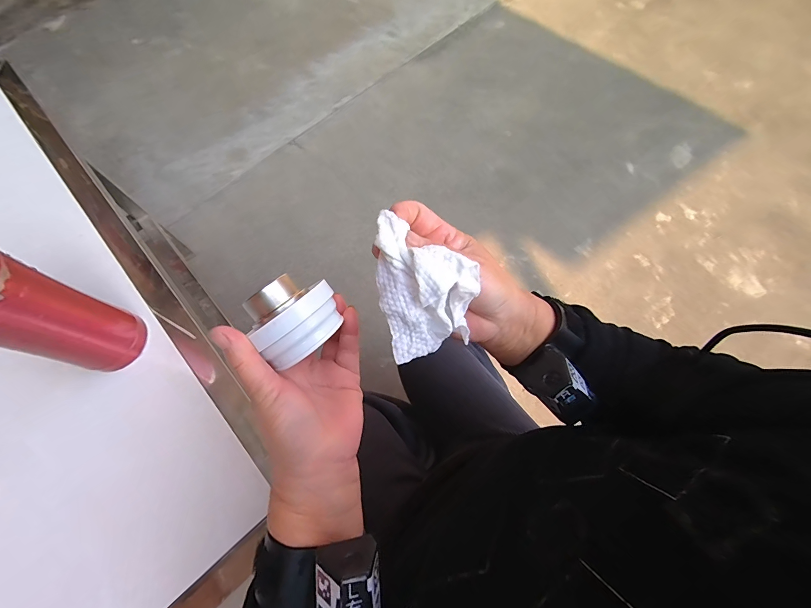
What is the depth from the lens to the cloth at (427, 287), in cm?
22.3
